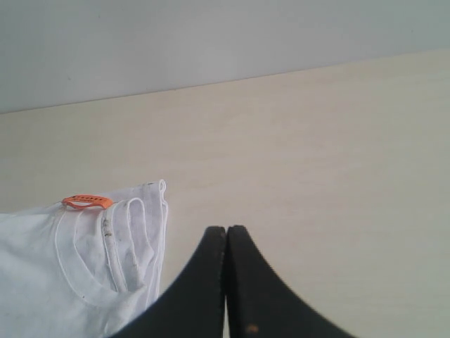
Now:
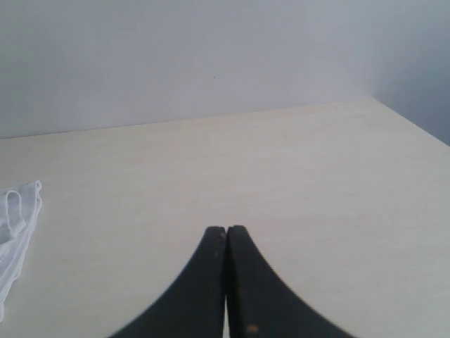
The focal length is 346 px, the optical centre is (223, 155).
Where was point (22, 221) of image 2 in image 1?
[149, 248]
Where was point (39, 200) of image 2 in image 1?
[164, 206]
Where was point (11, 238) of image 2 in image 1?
[139, 280]
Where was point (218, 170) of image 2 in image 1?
[409, 169]
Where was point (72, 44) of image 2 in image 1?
out of view
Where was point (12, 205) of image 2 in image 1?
[135, 215]
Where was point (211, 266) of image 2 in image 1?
on the gripper
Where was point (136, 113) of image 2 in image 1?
[268, 61]
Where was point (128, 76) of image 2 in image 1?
[260, 11]
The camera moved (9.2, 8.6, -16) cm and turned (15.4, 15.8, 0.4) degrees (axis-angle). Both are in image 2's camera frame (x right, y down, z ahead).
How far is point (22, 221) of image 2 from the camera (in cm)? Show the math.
Match in image 1: (149, 248)
Lens distortion: small
With the camera's turn undone = (149, 248) rotated by (-15.4, -15.8, -0.4) degrees = (23, 378)
Shift in y = 378 − 221 = 157 px
Pixels from centre = 378 − 155 = 223 px
Depth = (focal length × move down − pixels from centre × move ahead) ÷ shift = (346 × 8.6 − 223 × (-16)) ÷ 157 = (2975.6 − (-3568)) ÷ 157 = 6543.6 ÷ 157 = 41.7 cm
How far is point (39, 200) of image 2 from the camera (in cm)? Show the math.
Match in image 1: (164, 206)
Lens distortion: small
With the camera's turn undone = (164, 206) rotated by (-15.4, -15.8, -0.4) degrees = (48, 319)
Shift in y = 319 − 200 = 119 px
Pixels from centre = 319 − 155 = 164 px
Depth = (focal length × move down − pixels from centre × move ahead) ÷ shift = (346 × 8.6 − 164 × (-16)) ÷ 119 = (2975.6 − (-2624)) ÷ 119 = 5599.6 ÷ 119 = 47.1 cm
